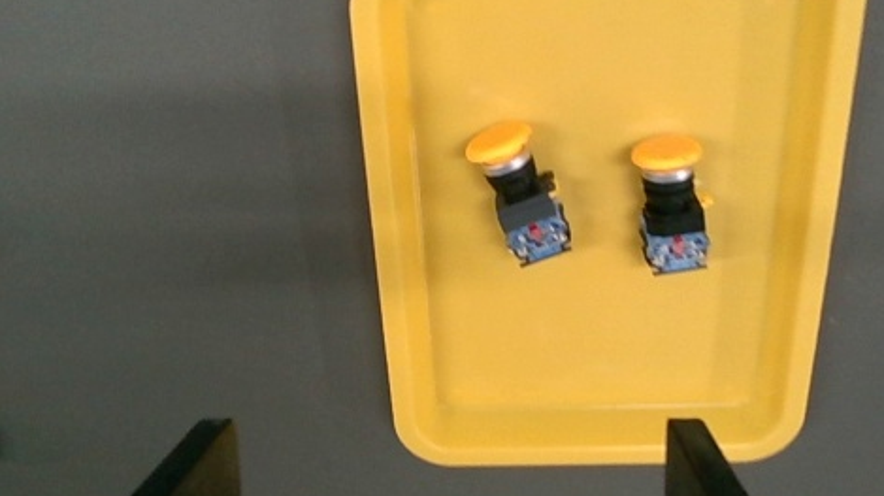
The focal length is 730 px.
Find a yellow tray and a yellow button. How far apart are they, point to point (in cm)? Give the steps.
Yellow tray: pixel (607, 42), depth ≈ 40.9 cm
Yellow button: pixel (494, 146), depth ≈ 40.0 cm
Offset in the image plane ≈ 8.7 cm
Depth offset = 40.9 − 40.0 = 0.9 cm
Total distance = √(offset in the image plane² + depth offset²) = √(8.7² + 0.9²) = 8.7 cm
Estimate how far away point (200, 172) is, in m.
0.448
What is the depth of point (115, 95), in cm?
43.2
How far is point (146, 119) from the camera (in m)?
0.437
